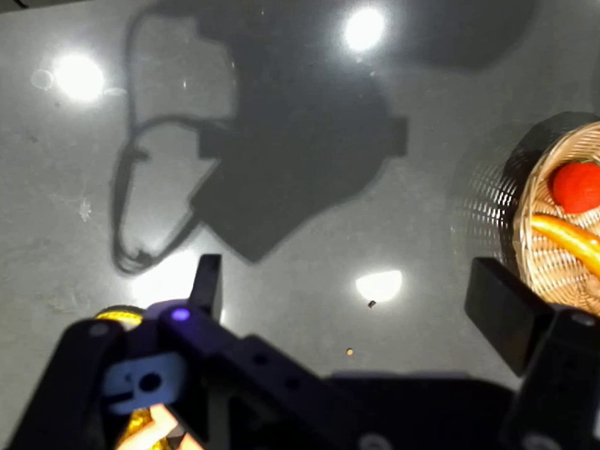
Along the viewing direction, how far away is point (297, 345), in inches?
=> About 16.7 inches.
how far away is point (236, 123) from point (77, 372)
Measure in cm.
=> About 32.9 centimeters.
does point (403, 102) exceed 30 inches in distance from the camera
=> No.
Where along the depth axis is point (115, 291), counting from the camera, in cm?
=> About 38.6 centimeters.
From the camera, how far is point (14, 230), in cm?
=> About 36.5 centimeters.
